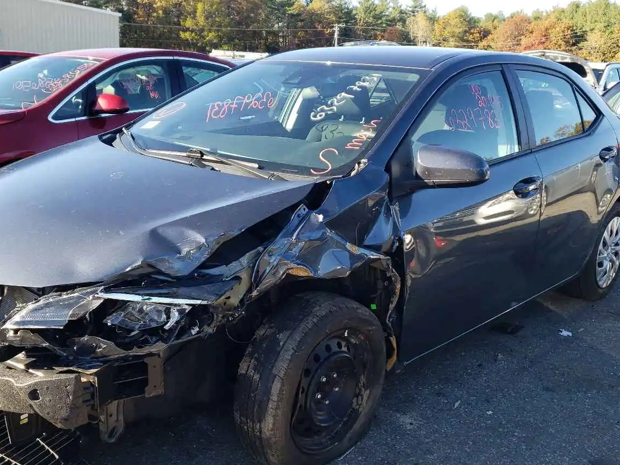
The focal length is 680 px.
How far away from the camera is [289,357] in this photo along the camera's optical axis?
248 cm

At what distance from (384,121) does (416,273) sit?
2.31 feet

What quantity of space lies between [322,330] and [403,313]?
59 cm

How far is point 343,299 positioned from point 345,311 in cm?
7

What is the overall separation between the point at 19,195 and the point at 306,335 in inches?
51.3

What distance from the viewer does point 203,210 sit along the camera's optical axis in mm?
2480

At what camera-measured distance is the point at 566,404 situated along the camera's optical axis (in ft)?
11.5

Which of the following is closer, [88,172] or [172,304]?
[172,304]

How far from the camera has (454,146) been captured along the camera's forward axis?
3.25m

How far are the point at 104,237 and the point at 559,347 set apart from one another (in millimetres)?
3037

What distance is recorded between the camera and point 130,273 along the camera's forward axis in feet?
7.18

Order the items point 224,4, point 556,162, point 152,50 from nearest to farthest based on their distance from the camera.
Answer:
point 556,162 → point 152,50 → point 224,4

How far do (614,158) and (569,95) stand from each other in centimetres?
57

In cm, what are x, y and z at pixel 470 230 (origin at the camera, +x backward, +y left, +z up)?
(-325, -76, 1)

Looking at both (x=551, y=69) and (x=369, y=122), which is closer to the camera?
(x=369, y=122)

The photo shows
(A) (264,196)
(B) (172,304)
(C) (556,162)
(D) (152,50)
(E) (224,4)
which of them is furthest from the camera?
(E) (224,4)

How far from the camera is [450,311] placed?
331 centimetres

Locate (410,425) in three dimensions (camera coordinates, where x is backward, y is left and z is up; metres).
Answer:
(-3.20, -0.47, -0.91)

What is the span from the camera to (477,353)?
13.3 feet

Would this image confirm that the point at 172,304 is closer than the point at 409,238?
Yes

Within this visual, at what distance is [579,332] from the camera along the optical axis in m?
4.50

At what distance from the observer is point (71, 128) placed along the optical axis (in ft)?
17.8

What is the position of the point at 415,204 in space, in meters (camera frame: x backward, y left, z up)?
(-3.01, -0.46, 0.12)
